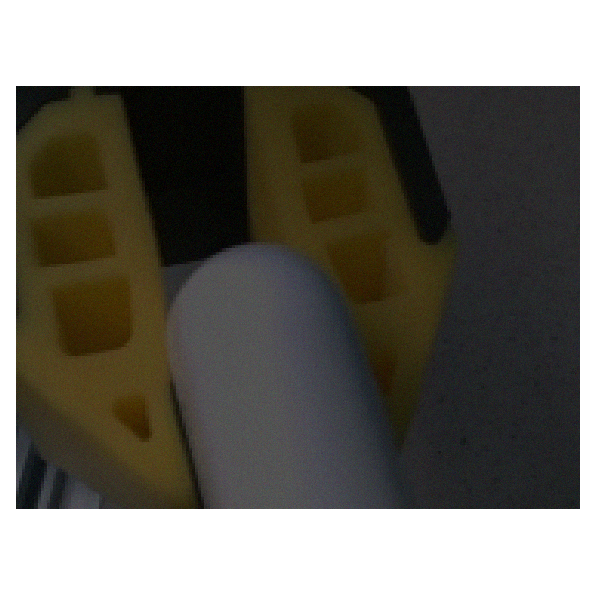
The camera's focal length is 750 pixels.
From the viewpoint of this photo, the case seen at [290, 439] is eight centimetres away.
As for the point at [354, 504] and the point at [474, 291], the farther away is the point at [474, 291].
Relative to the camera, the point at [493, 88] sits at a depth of sixty-one centimetres.
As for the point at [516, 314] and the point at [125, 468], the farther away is the point at [516, 314].
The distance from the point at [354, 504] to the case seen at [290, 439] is one centimetre.
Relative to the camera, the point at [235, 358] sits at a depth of eight centimetres.
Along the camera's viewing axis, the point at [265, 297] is nine centimetres out.
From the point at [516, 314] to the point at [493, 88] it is twenty-three centimetres.
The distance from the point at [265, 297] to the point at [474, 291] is forty-one centimetres.
